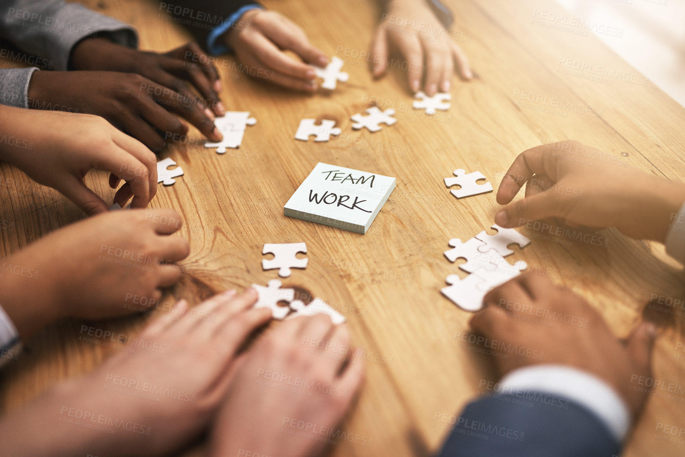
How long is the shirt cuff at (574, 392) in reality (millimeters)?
around 80 millimeters
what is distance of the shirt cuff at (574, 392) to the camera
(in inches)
around 14.8 inches
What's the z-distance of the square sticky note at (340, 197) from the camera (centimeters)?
around 55.9 centimeters
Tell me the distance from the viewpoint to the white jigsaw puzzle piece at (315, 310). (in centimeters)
around 46.9 centimeters
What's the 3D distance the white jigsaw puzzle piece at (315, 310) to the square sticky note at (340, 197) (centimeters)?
around 13.2 centimeters
